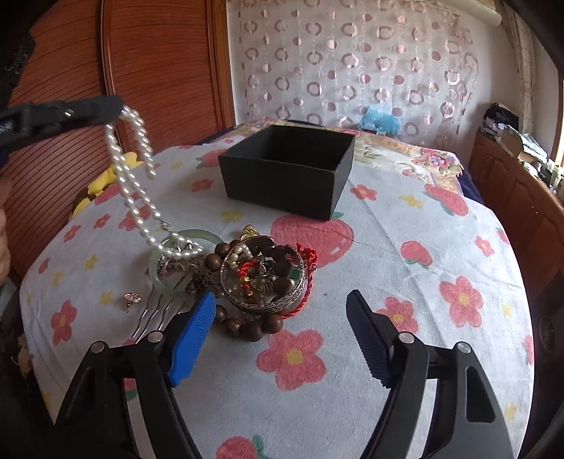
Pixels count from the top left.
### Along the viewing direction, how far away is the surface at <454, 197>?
It's about 9.8in away.

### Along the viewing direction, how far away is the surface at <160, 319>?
It's about 5.7in away.

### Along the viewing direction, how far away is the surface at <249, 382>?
It's about 4.4in away.

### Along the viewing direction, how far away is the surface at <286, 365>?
It's about 4.8in away.

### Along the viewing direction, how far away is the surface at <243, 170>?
It's about 8.5in away.

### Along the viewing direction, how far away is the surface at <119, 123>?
It's about 24.4in away.

